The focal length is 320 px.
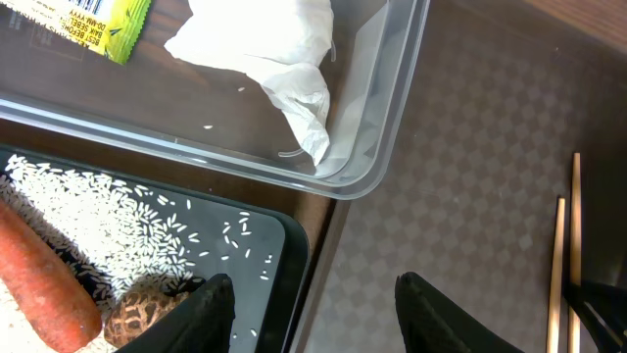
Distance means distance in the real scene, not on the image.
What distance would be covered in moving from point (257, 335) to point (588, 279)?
0.969 ft

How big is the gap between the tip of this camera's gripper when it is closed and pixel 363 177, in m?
0.062

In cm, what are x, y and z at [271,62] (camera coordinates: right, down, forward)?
(-2.8, -7.4, 20.6)

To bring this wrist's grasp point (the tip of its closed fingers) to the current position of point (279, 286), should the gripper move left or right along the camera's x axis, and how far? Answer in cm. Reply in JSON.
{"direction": "left", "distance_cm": 2.5}

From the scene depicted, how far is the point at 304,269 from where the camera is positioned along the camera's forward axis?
0.756ft

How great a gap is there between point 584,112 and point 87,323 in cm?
41.0

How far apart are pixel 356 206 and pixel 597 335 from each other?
21.2 centimetres

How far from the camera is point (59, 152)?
201 millimetres

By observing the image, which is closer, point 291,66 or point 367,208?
point 291,66

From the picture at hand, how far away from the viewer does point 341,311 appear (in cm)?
24.0

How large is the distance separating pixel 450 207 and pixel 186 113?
8.29 inches

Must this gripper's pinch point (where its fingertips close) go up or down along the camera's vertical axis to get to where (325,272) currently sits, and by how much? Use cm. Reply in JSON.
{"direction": "down", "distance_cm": 3.7}

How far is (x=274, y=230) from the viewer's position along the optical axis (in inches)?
8.96

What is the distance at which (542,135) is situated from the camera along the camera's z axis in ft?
0.889

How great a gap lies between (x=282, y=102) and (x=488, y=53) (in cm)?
17.8

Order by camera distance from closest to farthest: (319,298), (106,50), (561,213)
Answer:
(106,50)
(319,298)
(561,213)

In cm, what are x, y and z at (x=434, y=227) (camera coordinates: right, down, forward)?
(9.4, 4.1, 25.3)

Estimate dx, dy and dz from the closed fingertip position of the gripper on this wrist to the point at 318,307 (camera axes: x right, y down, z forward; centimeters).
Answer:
(0.3, 6.3, 14.1)

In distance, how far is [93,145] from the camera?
205 millimetres

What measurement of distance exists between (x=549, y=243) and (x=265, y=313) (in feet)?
0.816

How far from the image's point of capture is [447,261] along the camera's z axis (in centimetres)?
25.6

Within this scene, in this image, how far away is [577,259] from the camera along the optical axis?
0.273 meters

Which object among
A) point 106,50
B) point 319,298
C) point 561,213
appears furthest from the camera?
point 561,213

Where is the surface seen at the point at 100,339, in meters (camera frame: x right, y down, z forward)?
(-0.139, 0.105, 0.203)

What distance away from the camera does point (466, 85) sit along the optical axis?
25.5cm

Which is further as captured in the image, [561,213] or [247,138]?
[561,213]
